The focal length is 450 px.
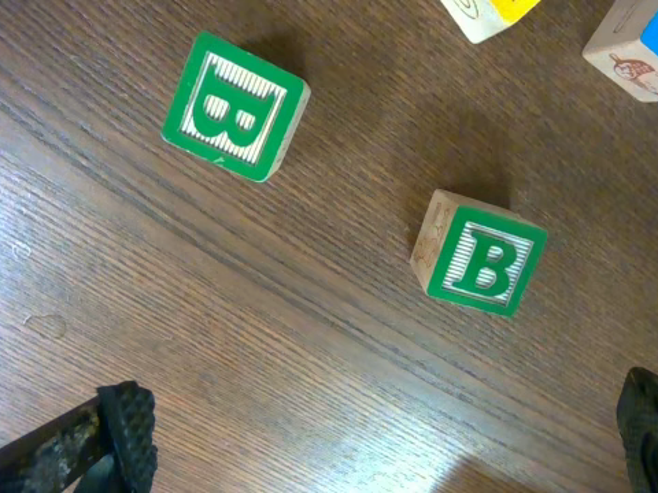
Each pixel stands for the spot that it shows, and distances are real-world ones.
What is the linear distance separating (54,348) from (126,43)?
0.370 feet

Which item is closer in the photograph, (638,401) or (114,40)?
(638,401)

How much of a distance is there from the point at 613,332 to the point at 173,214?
175mm

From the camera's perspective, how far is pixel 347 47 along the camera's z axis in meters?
0.14

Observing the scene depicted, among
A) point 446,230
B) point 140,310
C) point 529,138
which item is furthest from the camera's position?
point 140,310

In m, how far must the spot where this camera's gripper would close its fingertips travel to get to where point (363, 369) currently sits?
0.08

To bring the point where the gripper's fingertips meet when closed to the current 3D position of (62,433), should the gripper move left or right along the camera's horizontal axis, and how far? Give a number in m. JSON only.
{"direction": "left", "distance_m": 0.049}

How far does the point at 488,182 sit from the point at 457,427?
0.10 m

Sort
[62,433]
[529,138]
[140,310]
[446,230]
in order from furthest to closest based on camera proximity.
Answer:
[140,310] > [529,138] > [446,230] > [62,433]

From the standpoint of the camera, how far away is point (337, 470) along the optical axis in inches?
7.42

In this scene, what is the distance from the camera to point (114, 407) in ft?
0.27

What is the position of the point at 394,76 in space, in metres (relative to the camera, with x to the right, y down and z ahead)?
(0.022, -0.056, 0.146)

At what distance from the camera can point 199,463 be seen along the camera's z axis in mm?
188

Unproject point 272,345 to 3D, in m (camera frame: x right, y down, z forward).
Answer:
(-0.021, 0.038, 0.173)

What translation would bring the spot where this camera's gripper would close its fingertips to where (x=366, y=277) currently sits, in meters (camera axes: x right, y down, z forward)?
(0.006, -0.023, 0.070)

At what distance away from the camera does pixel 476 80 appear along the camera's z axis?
14.5cm

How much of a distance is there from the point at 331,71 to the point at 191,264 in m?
0.08

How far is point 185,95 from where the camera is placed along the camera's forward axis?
0.12 metres

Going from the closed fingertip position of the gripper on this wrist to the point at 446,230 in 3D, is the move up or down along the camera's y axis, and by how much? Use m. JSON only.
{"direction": "up", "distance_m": 0.039}

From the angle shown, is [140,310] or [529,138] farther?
[140,310]

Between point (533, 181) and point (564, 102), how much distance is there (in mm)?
29

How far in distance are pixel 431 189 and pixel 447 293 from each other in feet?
0.13

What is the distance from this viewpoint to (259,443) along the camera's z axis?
18.5cm

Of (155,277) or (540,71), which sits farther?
(155,277)

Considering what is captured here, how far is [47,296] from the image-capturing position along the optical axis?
0.554 ft

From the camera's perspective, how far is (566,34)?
140 millimetres

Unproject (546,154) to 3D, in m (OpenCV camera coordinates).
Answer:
(0.077, -0.033, 0.151)
